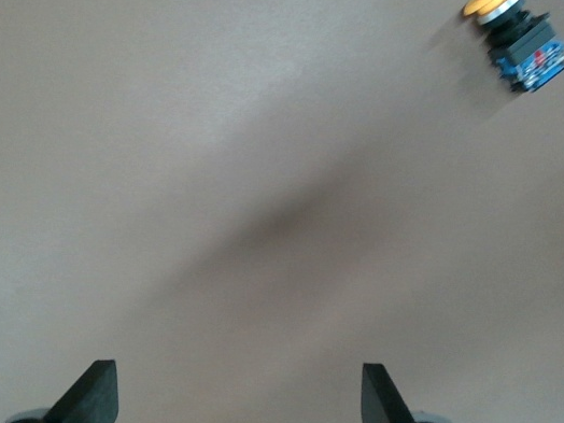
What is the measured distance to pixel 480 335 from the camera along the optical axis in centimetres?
39.1

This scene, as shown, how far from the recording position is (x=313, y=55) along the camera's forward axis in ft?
1.084

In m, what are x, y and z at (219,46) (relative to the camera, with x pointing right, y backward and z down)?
(-0.050, -0.328, -0.129)

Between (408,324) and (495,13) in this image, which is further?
(408,324)

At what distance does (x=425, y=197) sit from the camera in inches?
14.13

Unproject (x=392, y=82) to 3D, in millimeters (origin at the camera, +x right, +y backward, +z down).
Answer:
(88, -336, -103)

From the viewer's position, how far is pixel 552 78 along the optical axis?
313mm

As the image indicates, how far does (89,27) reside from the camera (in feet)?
1.060

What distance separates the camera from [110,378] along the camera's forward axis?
141mm

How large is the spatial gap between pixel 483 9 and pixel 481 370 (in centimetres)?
31.8

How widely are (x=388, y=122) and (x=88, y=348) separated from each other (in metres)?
0.344

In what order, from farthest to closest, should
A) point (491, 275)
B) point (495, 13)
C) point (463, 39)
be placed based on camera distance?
1. point (491, 275)
2. point (463, 39)
3. point (495, 13)

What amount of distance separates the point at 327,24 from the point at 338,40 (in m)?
0.015

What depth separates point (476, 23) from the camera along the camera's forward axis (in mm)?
326

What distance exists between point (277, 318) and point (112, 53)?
0.266m

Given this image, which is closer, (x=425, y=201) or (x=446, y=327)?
(x=425, y=201)

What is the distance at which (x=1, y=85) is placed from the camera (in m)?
0.333

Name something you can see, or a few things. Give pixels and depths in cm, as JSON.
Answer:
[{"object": "yellow-capped button", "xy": [520, 31], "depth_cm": 30.3}]
